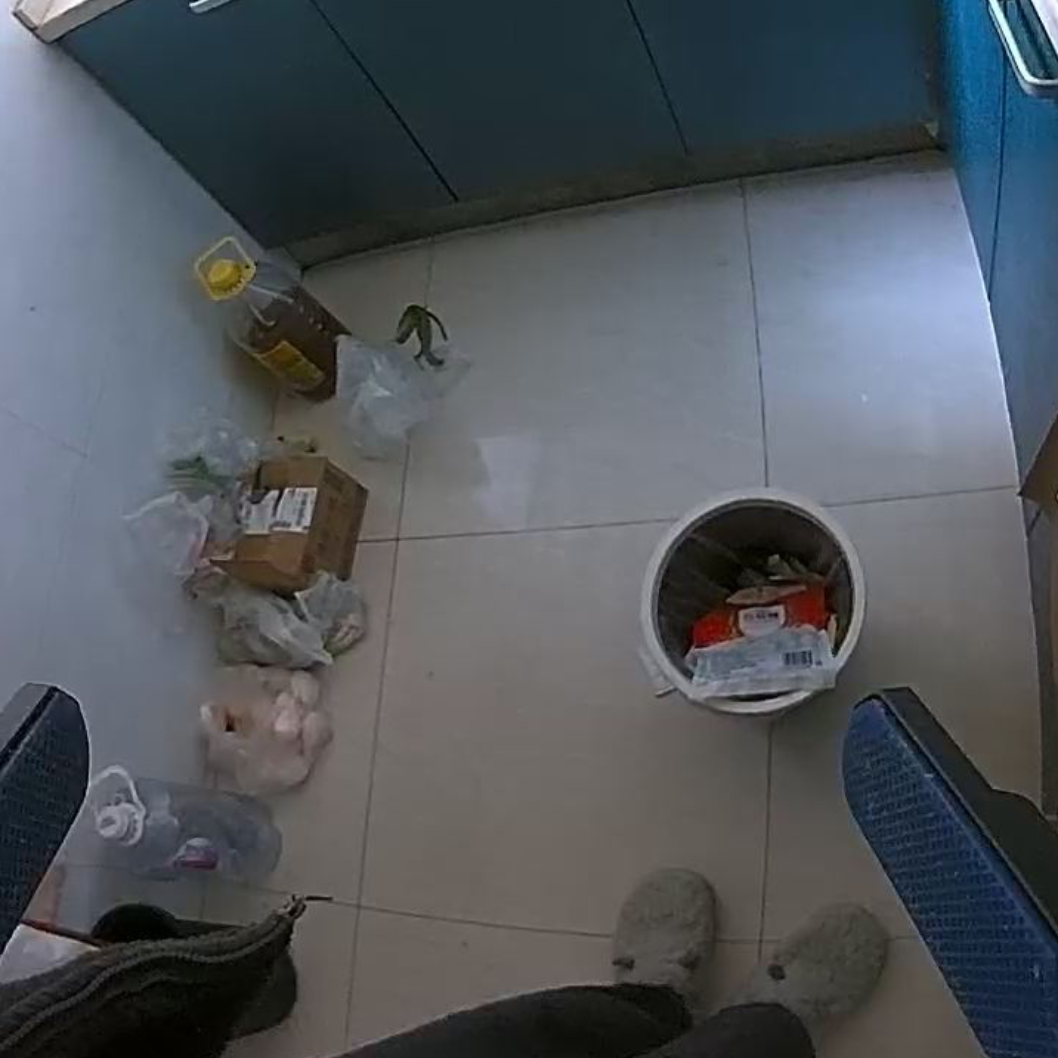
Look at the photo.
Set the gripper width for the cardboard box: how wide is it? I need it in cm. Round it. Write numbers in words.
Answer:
eighteen centimetres
